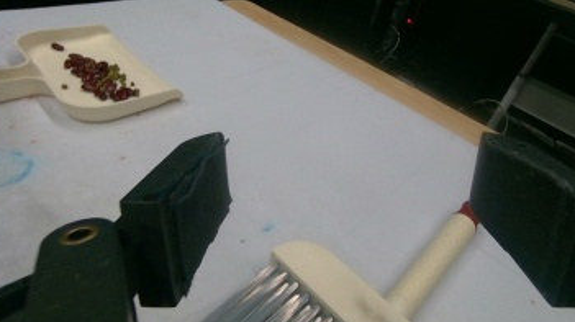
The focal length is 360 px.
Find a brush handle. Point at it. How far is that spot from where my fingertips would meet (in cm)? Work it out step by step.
Where the fingertips would meet: pixel (350, 164), depth ≈ 11.2 cm
Brush handle: pixel (430, 262), depth ≈ 25.6 cm
Forward = object depth - fingertip depth = 25.6 - 11.2 = 14.4 cm
Right of the fingertips ≈ 6.9 cm
Down from the fingertips ≈ 7.9 cm
Distance = √(forward² + right² + down²) = √(14.4² + 6.9² + 7.9²) = 17.8 cm
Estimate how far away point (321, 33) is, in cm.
154.0
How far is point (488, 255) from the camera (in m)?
0.296
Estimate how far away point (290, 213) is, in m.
0.288
